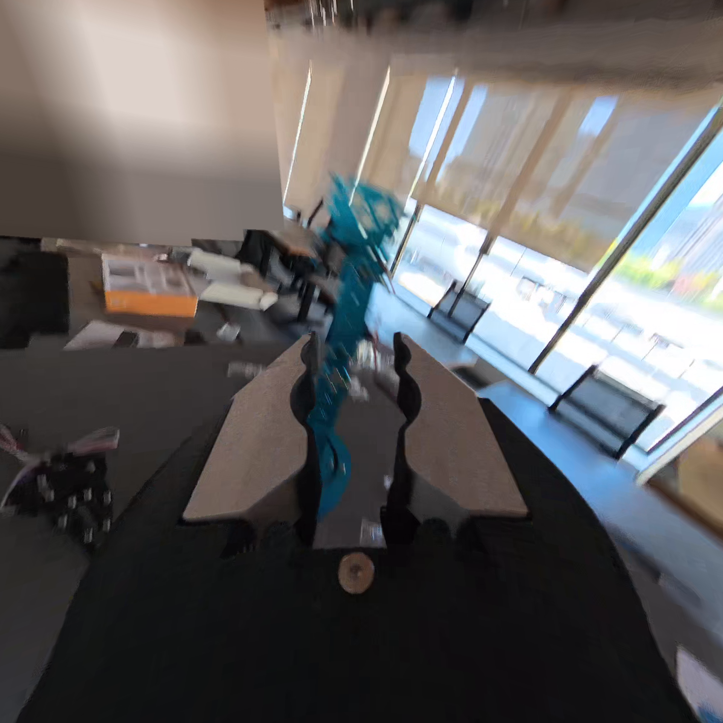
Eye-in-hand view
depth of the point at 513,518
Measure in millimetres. approximately 62 millimetres
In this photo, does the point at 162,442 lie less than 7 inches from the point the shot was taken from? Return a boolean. false
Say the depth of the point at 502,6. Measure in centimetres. approximately 298.9 centimetres
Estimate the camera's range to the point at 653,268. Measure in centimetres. approximately 258.8 centimetres
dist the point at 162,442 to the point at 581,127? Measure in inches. approximately 160.5 inches
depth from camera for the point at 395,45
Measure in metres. approximately 3.932 metres
